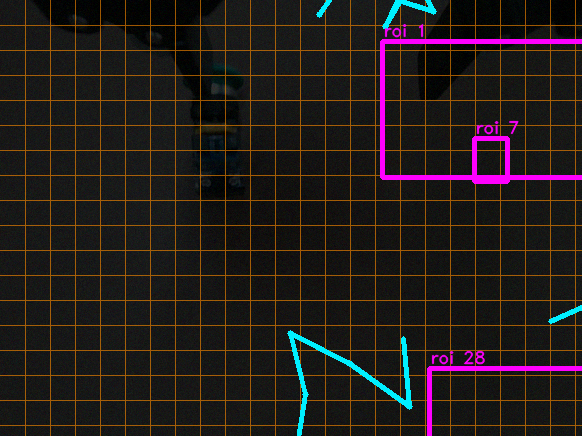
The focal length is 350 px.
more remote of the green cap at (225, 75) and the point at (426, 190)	point at (426, 190)
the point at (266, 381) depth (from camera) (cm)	23.0
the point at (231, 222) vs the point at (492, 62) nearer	point at (231, 222)
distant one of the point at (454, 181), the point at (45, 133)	point at (454, 181)
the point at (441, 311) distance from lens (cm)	25.1
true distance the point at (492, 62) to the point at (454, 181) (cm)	10.3
